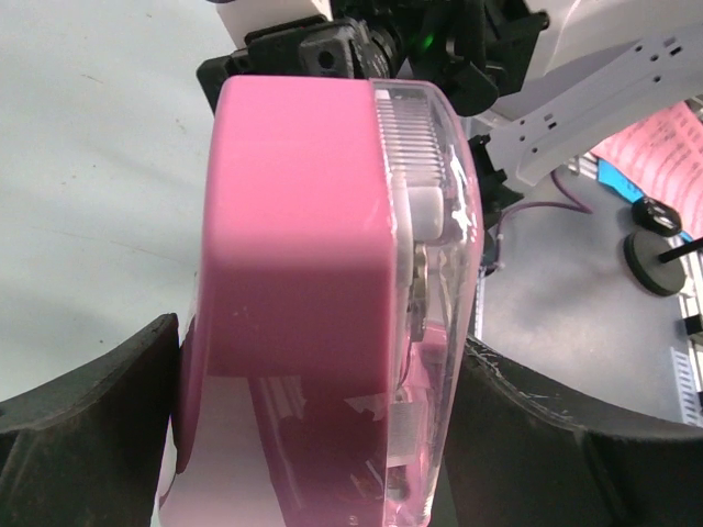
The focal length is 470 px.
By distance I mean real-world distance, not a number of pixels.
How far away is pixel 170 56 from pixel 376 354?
626 mm

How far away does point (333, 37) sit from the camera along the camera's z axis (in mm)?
206

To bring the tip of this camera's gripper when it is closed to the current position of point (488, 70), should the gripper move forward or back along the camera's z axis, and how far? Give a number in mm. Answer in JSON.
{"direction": "forward", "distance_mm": 165}

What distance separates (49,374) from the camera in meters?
0.389

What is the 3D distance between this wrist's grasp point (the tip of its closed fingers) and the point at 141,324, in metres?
0.349

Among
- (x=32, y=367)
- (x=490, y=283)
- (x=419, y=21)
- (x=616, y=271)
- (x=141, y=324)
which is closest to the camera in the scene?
(x=419, y=21)

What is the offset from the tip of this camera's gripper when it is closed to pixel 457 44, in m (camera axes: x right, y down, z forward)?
(0.079, -0.155, 0.149)

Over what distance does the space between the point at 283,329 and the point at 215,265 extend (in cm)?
1.6

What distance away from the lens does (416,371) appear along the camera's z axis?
93 millimetres

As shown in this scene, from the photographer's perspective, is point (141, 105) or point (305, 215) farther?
point (141, 105)

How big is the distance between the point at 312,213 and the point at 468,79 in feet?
0.879

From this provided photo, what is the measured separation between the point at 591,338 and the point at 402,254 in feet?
2.270

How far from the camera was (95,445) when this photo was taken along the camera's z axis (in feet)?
0.251

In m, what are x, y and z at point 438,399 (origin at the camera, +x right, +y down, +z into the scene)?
(0.018, 0.028, 0.098)

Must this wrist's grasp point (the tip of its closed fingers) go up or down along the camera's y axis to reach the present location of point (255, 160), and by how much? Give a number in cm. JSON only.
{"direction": "up", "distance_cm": 3.8}

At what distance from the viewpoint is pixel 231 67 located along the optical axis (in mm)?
237

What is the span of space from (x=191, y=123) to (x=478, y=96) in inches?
14.65

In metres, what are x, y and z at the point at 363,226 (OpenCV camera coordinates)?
(0.002, -0.006, 0.078)

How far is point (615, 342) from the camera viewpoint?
70.0 centimetres

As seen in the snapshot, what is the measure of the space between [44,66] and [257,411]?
1.956 ft

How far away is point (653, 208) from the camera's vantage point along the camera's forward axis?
33.19 inches

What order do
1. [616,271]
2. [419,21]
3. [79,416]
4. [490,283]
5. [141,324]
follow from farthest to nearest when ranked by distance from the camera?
1. [616,271]
2. [490,283]
3. [141,324]
4. [419,21]
5. [79,416]

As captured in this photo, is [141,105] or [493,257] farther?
[493,257]

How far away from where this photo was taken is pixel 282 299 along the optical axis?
7.9cm

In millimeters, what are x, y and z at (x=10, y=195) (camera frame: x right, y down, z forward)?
(-336, -67, 436)

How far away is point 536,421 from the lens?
76mm
